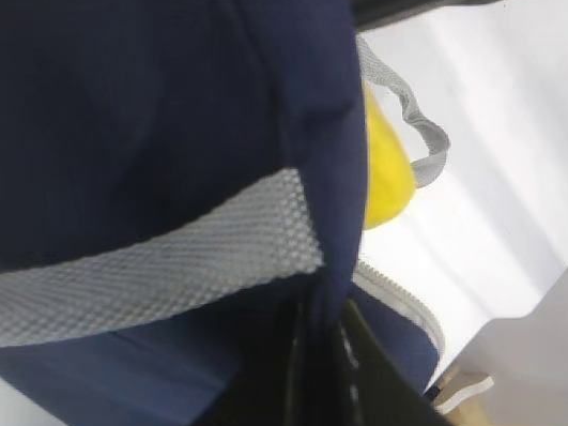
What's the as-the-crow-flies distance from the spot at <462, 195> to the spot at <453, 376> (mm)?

1107

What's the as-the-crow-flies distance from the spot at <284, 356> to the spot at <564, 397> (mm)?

1335

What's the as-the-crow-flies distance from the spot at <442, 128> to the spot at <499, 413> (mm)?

1198

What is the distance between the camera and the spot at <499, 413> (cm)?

137.3

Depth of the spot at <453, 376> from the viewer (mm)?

1389

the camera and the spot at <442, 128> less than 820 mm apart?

yep

